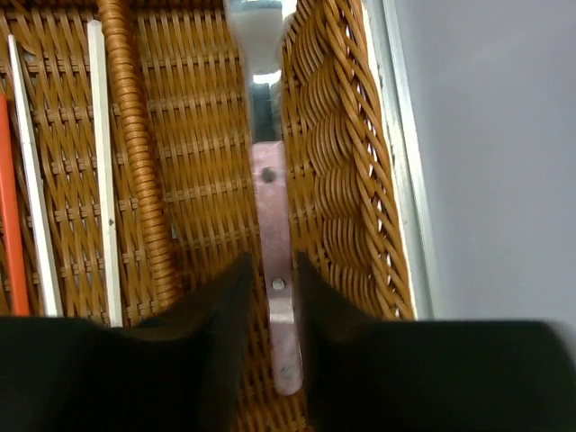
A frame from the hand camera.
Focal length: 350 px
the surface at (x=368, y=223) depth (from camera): 16.6 centimetres
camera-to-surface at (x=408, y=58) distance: 26.5 centimetres
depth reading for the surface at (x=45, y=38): 16.9 centimetres
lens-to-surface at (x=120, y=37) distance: 13.5 centimetres
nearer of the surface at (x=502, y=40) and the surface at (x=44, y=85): The surface at (x=44, y=85)
